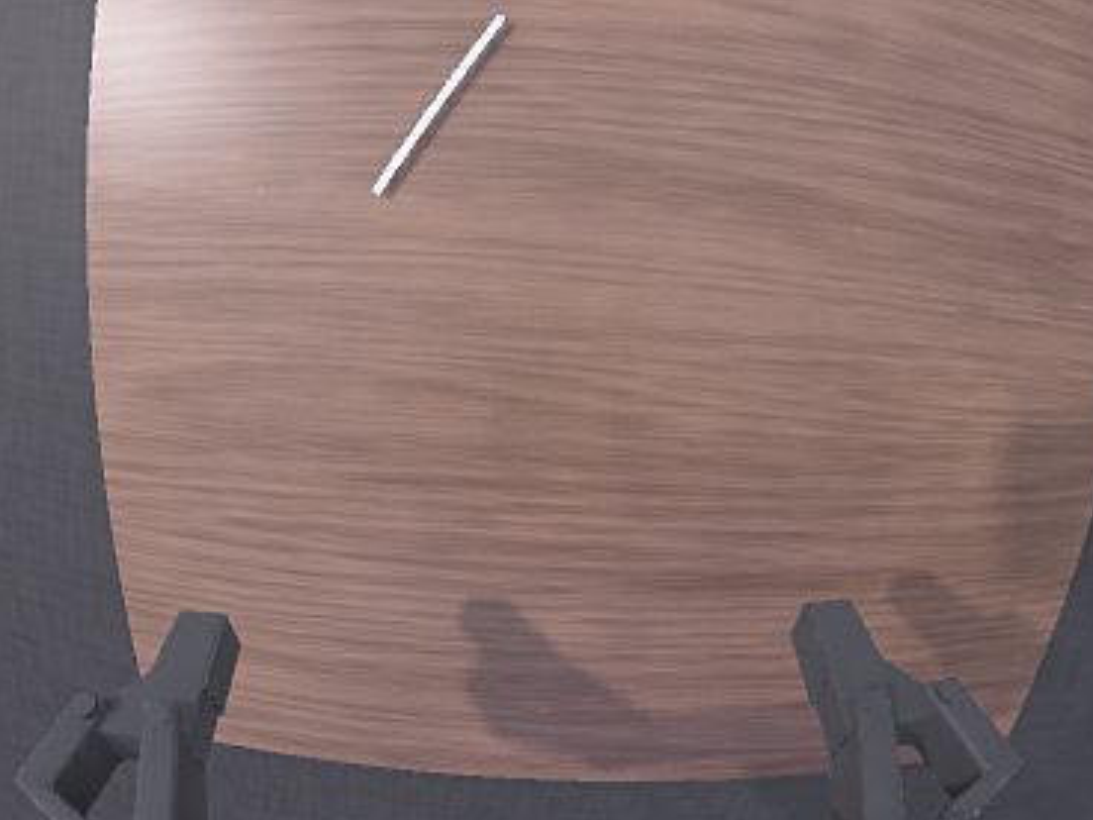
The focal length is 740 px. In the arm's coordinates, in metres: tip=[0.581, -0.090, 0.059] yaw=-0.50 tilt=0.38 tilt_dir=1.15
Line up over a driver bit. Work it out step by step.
Driver bit: pixel (438, 105)
Going straight down, the gripper lands at: (521, 502)
Offset right in the image ~ -0.017 m
Offset up in the image ~ 0.100 m
Image right, in the arm's axes = (cos(yaw), sin(yaw)) = (cos(-0.50), sin(-0.50)) = (0.878, -0.479)
Image up, in the arm's axes = (-sin(yaw), cos(yaw)) = (0.479, 0.878)
Move = offset right * image right + offset up * image up = -0.017 * (0.878, -0.479) + 0.100 * (0.479, 0.878) = (0.033, 0.096) m
Target = tip + move = (0.581, -0.090) + (0.033, 0.096) = (0.614, 0.006) m
Length of the move = sqrt(0.033**2 + 0.096**2) = 0.102 m
Lined up already (within 0.02 m)? 0.102 >= 0.02, so no
